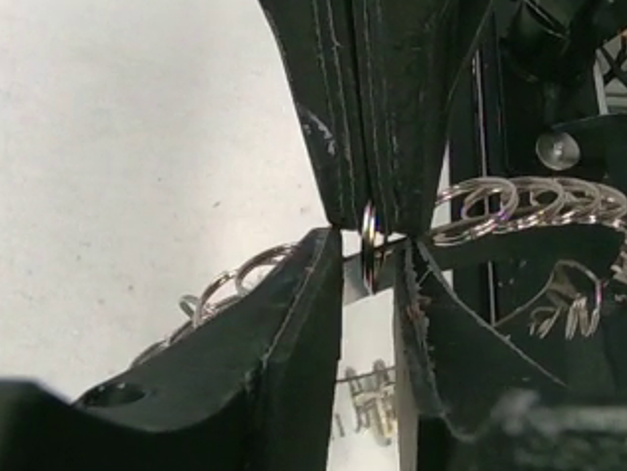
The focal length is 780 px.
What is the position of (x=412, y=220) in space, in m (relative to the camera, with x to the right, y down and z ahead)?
(0.017, -0.003, 0.135)

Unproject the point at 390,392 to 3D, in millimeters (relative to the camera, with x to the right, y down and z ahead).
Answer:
(44, 88, 445)

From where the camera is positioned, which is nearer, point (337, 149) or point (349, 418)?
point (337, 149)

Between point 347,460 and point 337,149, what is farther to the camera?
point 347,460

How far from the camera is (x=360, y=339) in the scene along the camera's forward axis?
0.461 meters

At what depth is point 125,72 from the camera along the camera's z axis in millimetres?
535

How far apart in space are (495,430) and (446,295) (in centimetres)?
7.5

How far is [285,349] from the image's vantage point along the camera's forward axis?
3.59 inches

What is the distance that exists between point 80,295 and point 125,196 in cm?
6.7

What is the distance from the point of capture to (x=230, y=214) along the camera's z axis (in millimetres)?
493

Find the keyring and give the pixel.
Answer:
(544, 204)

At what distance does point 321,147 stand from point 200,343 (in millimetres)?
47

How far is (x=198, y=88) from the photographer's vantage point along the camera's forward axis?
20.91 inches

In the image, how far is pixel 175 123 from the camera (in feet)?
1.705

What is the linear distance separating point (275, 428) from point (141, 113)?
467mm

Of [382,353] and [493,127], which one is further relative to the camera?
[493,127]

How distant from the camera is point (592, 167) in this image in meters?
0.508

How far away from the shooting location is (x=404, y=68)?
0.375ft
